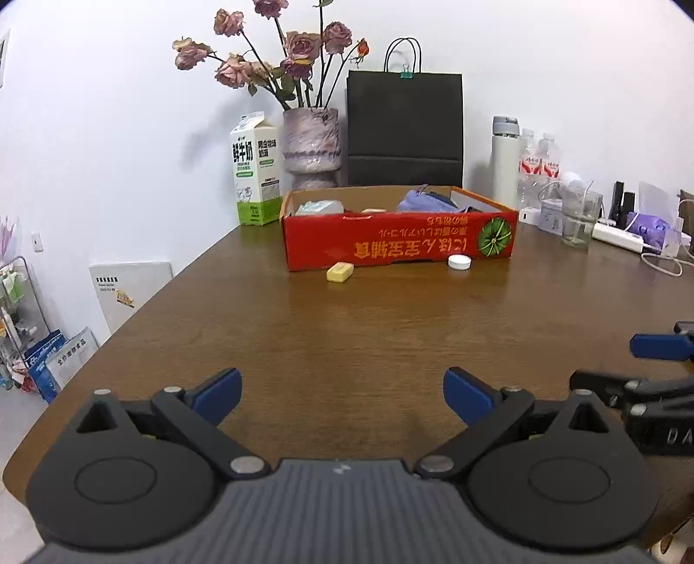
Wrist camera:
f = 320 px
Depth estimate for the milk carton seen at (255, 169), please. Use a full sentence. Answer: Looking through the camera, the milk carton seen at (255, 169) is about 22.9 in away.
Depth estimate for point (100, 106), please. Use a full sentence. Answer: Looking through the camera, point (100, 106) is about 27.5 in away.
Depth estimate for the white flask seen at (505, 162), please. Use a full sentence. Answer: Looking through the camera, the white flask seen at (505, 162) is about 23.2 in away.
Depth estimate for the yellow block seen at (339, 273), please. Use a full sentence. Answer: Looking through the camera, the yellow block seen at (339, 273) is about 14.6 in away.
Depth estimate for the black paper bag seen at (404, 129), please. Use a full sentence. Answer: Looking through the camera, the black paper bag seen at (404, 129) is about 24.4 in away.
